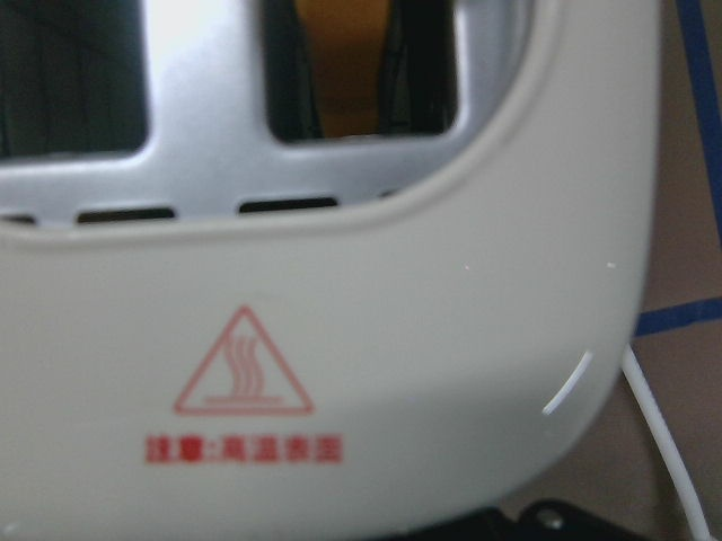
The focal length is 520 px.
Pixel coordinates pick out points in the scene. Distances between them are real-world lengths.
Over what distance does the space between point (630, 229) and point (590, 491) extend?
20.3cm

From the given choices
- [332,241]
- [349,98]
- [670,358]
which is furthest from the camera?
[670,358]

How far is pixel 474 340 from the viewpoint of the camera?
66mm

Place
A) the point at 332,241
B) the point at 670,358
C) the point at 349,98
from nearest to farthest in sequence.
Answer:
1. the point at 332,241
2. the point at 349,98
3. the point at 670,358

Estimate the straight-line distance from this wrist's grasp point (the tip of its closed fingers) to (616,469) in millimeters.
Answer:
124

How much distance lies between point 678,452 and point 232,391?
229 mm

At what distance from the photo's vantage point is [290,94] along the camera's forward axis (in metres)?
0.083

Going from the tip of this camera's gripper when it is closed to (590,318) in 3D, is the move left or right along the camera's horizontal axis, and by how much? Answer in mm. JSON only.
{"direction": "right", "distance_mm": 18}

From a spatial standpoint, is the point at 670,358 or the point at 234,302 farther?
the point at 670,358

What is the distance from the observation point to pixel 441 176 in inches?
2.57

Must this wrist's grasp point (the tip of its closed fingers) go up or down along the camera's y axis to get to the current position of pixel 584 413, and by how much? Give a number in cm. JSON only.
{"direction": "up", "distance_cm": 4.0}

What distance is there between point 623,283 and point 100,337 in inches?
2.68

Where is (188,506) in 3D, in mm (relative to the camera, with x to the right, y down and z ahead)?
(-23, 31, 68)

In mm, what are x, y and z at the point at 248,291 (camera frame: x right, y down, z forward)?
(-15, 3, 66)

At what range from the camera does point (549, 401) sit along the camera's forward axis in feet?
0.225

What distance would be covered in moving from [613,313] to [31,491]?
0.261ft

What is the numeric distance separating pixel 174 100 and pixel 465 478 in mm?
62

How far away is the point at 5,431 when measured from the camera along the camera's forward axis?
6.7 centimetres

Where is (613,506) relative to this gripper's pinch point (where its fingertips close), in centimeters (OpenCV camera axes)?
(9.8, 4.6, 7.0)

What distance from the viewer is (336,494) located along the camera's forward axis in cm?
6.8

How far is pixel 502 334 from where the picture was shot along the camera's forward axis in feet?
0.218

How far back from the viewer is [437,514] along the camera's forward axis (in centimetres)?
7.0

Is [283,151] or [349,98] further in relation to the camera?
[349,98]

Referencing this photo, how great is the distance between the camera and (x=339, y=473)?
2.65 inches

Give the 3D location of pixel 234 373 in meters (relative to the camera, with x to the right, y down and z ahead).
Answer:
(-0.017, 0.014, 0.066)

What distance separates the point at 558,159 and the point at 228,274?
0.044 m

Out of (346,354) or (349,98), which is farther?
(349,98)
